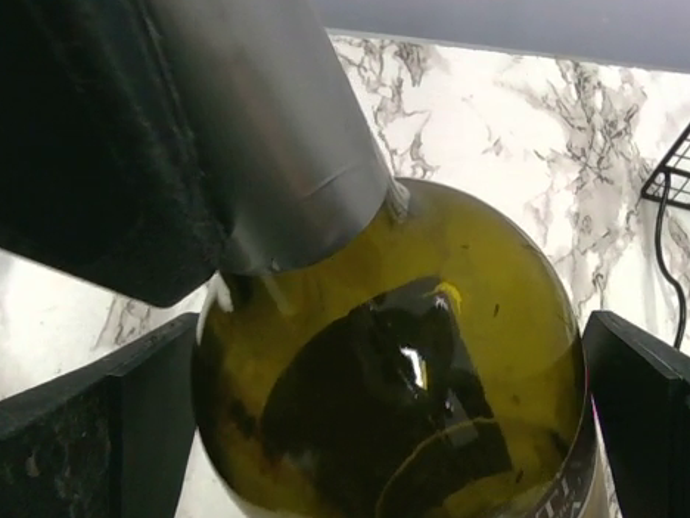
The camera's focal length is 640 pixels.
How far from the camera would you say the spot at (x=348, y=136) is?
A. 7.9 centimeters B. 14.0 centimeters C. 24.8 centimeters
A
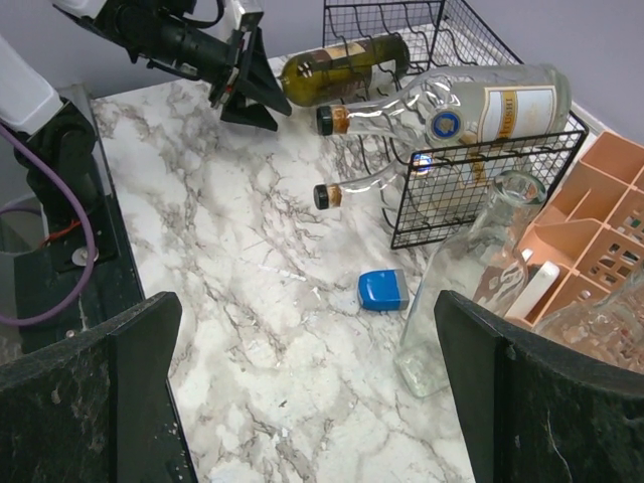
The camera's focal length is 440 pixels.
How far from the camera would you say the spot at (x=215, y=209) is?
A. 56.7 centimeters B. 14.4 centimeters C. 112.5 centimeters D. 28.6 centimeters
A
